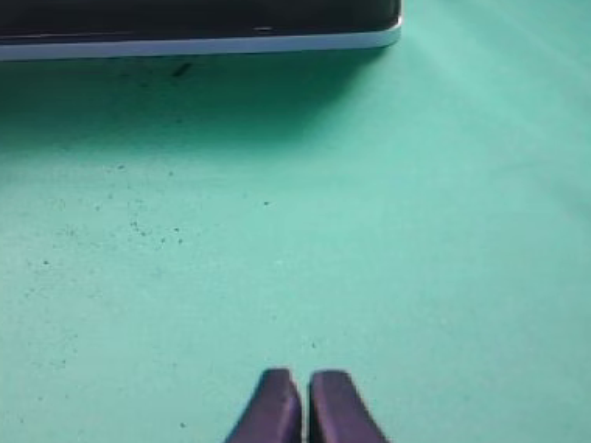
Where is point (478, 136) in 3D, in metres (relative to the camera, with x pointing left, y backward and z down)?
(-0.094, -0.392, -0.044)

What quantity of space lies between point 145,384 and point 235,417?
38 mm

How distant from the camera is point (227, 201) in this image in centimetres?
36.7

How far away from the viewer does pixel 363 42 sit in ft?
1.558

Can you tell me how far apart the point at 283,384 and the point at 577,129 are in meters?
0.325

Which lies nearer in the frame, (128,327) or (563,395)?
(563,395)

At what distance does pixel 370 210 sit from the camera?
352 mm

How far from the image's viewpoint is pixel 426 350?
0.939 feet

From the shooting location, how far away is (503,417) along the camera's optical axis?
0.859ft

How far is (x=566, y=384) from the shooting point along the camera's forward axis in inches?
10.61

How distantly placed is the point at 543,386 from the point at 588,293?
5.2cm

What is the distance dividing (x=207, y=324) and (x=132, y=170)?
0.397 feet

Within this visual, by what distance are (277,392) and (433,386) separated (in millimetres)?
180

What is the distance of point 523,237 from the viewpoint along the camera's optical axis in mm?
330

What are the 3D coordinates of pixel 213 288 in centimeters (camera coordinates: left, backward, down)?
(3.4, -32.2, 2.8)

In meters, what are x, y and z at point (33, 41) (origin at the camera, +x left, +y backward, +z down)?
(0.170, -0.496, -0.117)

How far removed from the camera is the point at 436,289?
31.0 centimetres

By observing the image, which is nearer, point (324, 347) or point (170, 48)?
point (324, 347)

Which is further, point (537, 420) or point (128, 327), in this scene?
point (128, 327)

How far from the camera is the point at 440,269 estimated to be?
1.046 feet

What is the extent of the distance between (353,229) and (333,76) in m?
0.141

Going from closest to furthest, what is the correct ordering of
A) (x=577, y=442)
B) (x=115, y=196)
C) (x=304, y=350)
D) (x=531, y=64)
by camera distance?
(x=577, y=442) < (x=304, y=350) < (x=115, y=196) < (x=531, y=64)

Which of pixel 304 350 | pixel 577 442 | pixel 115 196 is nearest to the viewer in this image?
pixel 577 442
